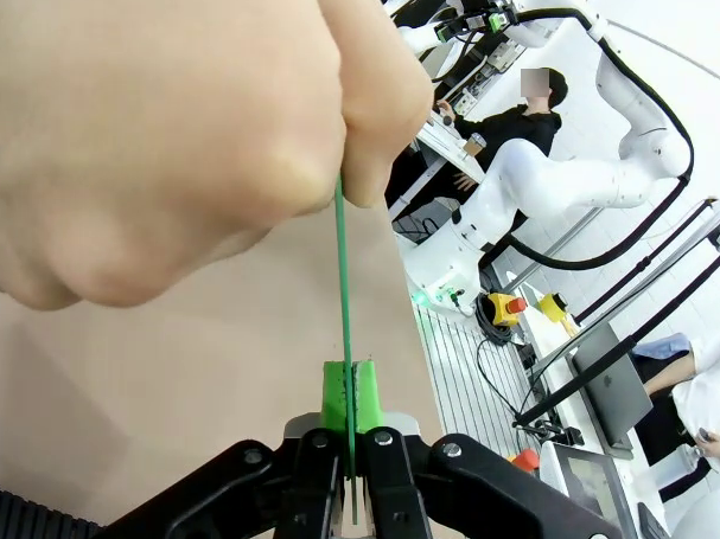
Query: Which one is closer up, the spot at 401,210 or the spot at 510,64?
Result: the spot at 401,210
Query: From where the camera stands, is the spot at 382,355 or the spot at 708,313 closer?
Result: the spot at 382,355
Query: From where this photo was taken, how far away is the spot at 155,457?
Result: 25.5 cm
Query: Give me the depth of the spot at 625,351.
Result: 63.6 cm
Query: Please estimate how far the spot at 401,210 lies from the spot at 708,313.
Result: 187.0 cm
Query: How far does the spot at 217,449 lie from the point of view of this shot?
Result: 29.0 cm
